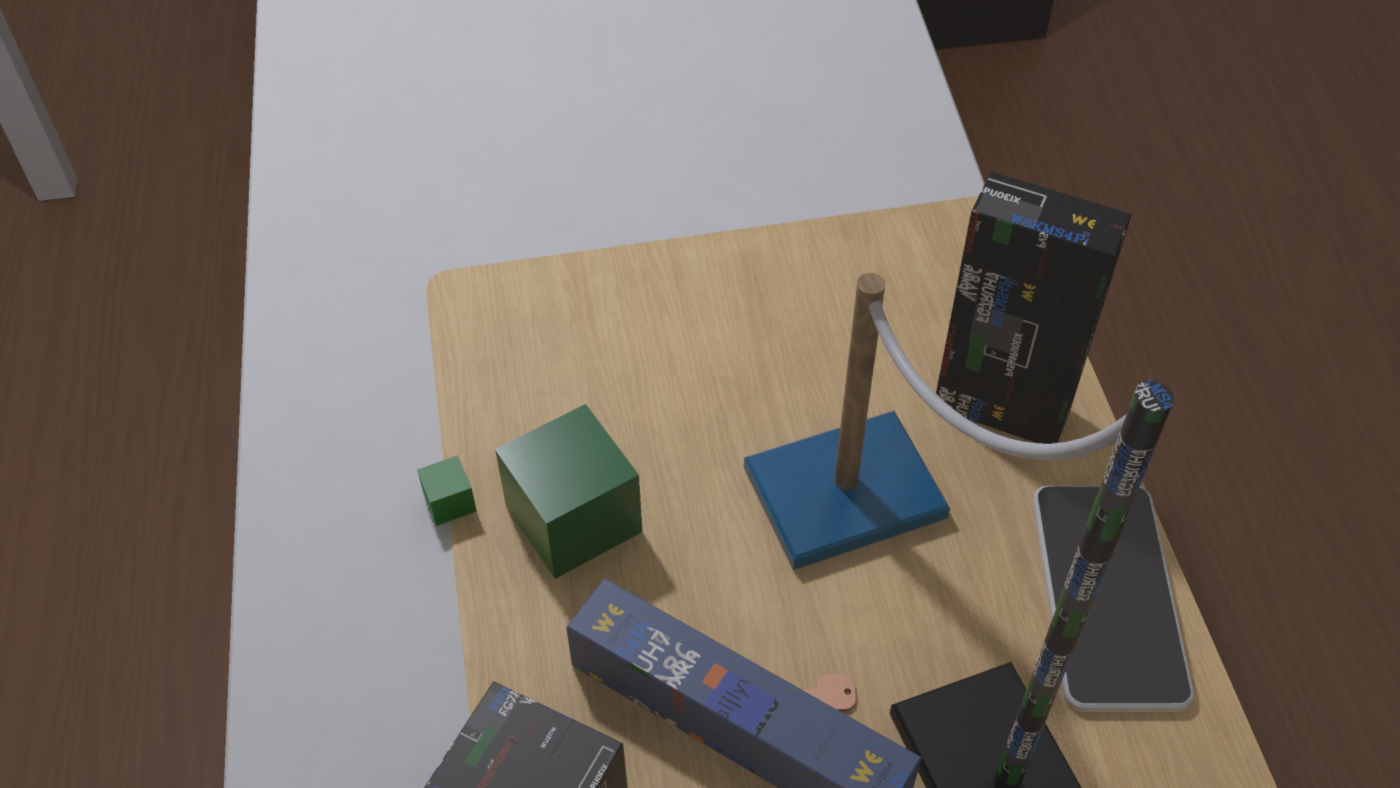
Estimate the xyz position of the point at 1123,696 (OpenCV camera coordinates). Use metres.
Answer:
(0.235, 0.168, 0.846)

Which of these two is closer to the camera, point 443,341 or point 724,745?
point 724,745

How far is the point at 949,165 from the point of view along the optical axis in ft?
3.662

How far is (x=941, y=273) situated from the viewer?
105.0 cm

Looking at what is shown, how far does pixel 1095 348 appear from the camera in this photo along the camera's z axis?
81.21 inches

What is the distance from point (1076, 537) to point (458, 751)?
1.265 feet

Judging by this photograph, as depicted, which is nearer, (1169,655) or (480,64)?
(1169,655)

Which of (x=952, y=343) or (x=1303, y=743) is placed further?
(x=1303, y=743)

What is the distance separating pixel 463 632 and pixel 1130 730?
379mm

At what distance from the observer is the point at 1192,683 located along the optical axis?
33.87 inches

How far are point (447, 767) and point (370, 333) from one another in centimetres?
35.7

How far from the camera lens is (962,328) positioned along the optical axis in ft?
2.988

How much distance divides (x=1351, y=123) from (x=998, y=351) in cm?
168.1

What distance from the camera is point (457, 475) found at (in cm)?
91.7

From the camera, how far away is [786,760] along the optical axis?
0.790 m

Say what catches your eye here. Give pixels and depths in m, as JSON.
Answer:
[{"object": "block", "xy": [447, 490], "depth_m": 0.911}, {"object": "cube", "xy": [570, 490], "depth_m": 0.868}]

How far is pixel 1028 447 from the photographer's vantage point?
0.651m

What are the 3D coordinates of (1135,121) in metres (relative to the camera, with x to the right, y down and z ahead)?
(0.666, -0.417, 2.335)
